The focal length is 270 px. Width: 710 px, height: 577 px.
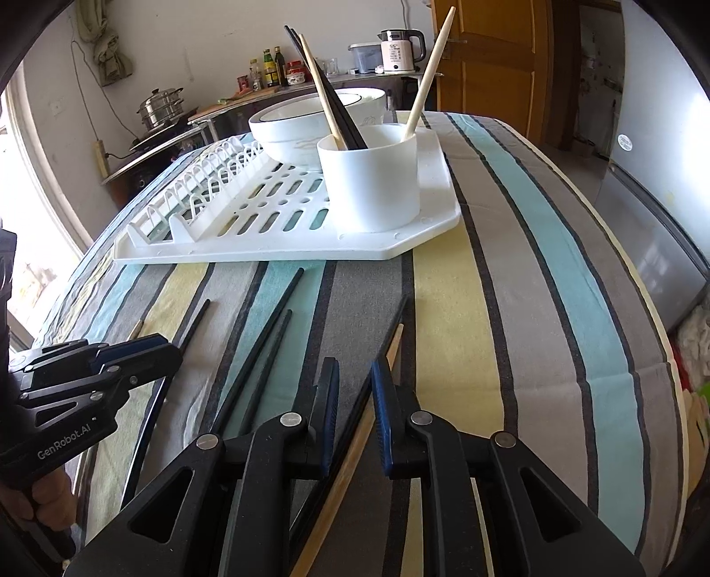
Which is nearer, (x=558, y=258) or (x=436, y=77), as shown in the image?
(x=558, y=258)

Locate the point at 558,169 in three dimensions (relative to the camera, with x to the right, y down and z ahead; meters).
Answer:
(0.279, -0.174, 0.261)

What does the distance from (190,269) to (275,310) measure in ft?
0.36

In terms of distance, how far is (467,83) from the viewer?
3.300ft

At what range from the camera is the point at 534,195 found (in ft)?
0.72

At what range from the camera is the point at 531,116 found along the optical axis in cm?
113.3

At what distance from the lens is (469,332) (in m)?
0.14

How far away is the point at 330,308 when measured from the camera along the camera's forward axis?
0.533 feet

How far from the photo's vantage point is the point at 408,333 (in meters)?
0.15

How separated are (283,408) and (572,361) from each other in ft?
0.53

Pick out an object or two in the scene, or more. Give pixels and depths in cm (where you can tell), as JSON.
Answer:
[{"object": "wooden chopstick", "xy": [391, 351]}, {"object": "white cup", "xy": [371, 177], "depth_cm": 15.3}]

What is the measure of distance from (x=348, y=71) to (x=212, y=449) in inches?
68.17

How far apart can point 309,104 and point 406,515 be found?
1.316 feet

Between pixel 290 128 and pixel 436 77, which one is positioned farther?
pixel 436 77

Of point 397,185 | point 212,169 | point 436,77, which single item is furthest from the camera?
point 436,77

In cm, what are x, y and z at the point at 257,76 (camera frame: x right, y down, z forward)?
(-54.3, -126.0, 109.7)

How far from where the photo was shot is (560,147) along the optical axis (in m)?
1.98

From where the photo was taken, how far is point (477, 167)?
26.2cm
